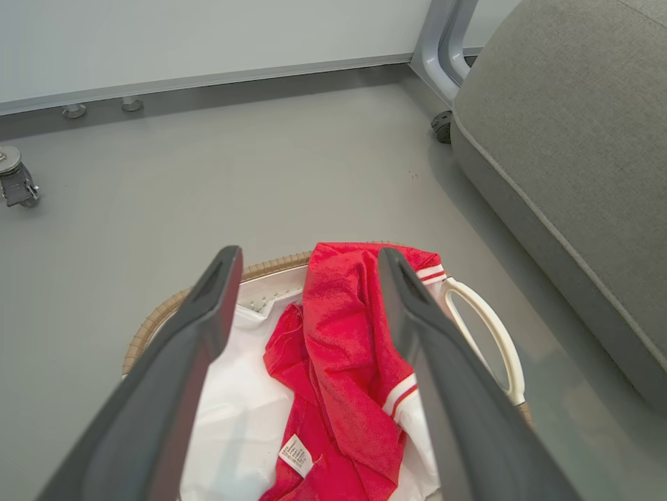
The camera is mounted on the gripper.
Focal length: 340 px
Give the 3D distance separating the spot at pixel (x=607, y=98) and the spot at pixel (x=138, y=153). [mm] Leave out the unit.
625

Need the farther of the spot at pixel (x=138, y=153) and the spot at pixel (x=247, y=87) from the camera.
spot at pixel (x=247, y=87)

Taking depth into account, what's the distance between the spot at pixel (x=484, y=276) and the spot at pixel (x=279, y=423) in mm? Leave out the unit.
367

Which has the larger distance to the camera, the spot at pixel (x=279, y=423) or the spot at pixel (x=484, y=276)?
spot at pixel (x=484, y=276)

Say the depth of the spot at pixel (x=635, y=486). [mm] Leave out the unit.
416

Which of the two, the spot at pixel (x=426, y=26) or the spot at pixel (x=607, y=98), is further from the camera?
spot at pixel (x=426, y=26)

